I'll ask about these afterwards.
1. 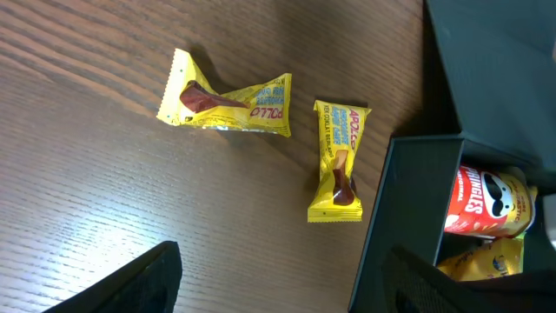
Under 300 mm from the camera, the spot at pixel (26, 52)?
Yep.

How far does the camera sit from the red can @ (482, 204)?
227 mm.

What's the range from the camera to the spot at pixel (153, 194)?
227 mm.

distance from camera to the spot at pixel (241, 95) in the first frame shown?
226 mm.

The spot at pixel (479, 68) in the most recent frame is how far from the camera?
260 mm.

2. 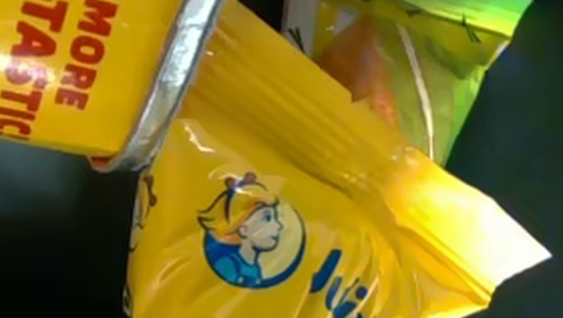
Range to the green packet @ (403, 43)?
142 mm.

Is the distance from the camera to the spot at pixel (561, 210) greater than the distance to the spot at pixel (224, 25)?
Yep.

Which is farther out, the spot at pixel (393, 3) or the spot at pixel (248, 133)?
The spot at pixel (393, 3).

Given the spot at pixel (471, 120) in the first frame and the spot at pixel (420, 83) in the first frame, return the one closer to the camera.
The spot at pixel (471, 120) in the first frame.

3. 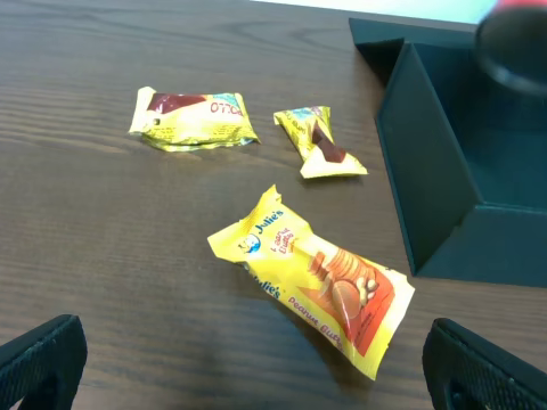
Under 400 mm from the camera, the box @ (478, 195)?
Yep.

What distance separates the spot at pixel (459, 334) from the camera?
84 mm.

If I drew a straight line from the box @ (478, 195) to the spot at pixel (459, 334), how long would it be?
140 mm.

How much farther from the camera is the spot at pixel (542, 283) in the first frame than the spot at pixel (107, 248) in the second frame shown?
26 mm.

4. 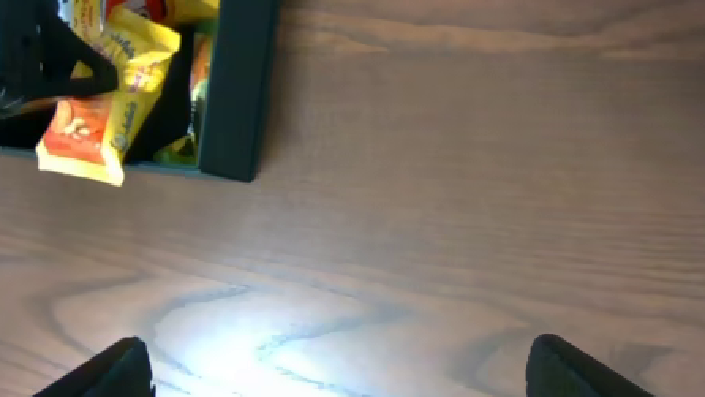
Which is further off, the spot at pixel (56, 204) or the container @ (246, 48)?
The spot at pixel (56, 204).

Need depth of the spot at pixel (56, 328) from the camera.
403 mm.

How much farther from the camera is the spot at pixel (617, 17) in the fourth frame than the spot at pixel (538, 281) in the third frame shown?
80 mm.

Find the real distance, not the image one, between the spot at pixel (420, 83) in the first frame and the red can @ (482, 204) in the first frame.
136 mm.

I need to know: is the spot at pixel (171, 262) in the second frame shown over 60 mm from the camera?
Yep.

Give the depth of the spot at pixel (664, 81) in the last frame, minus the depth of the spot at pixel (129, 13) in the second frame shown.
262 mm.

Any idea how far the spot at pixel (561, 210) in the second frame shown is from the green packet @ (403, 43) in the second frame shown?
46 mm.

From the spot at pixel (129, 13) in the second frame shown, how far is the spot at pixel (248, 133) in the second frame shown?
26 mm.

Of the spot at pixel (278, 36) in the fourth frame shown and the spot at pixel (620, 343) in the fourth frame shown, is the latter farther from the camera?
Nope.

